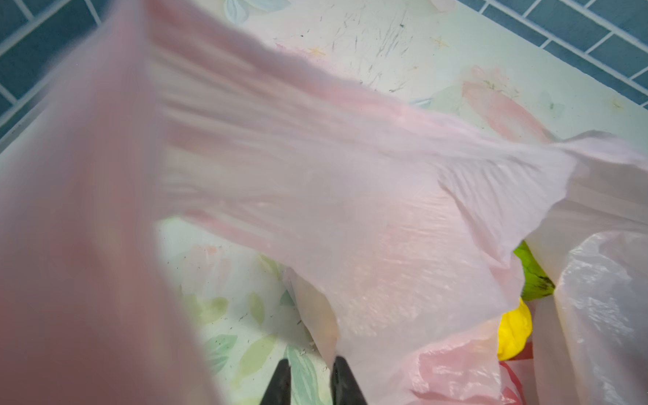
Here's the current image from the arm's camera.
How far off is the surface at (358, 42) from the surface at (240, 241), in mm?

Best guess: 294 mm.

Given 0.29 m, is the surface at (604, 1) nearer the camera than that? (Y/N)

N.

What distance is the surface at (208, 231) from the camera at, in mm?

Approximately 209 mm.

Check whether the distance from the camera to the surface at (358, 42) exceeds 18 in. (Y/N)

N.

